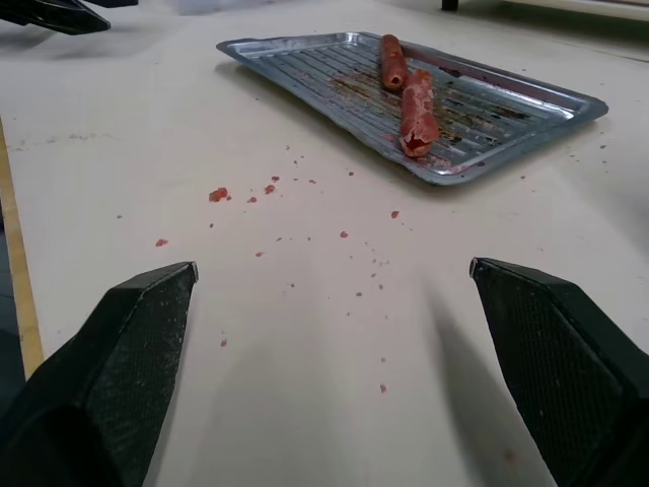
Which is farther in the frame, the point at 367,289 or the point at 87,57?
the point at 87,57

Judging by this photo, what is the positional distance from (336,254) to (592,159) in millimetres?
152

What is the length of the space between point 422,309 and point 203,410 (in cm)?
6.9

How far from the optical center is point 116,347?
62 millimetres

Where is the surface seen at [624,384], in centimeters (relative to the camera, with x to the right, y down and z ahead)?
(4.3, 2.0, 5.6)

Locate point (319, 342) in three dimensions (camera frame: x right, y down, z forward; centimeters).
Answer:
(0.1, 2.9, 11.7)

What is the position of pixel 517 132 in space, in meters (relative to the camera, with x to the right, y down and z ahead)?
(0.110, -0.061, 0.221)

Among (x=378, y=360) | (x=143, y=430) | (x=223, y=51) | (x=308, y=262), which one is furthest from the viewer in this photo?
(x=223, y=51)

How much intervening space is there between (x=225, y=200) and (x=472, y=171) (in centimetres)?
10.7

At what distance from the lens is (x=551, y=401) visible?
70mm

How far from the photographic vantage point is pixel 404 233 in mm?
154

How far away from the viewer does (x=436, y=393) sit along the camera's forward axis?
103 mm

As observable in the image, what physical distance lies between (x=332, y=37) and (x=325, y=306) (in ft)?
1.006

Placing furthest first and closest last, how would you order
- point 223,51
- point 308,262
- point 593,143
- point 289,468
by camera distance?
1. point 223,51
2. point 593,143
3. point 308,262
4. point 289,468

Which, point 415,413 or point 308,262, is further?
point 308,262

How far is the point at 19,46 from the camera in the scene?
14.59 inches

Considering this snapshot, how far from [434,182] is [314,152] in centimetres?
6.7

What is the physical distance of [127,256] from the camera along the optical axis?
144mm

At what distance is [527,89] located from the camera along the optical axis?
0.257 meters

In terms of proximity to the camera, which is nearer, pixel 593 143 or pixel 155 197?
pixel 155 197

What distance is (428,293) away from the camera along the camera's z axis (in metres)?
0.130

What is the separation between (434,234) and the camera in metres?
0.153

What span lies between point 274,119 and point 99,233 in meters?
0.125
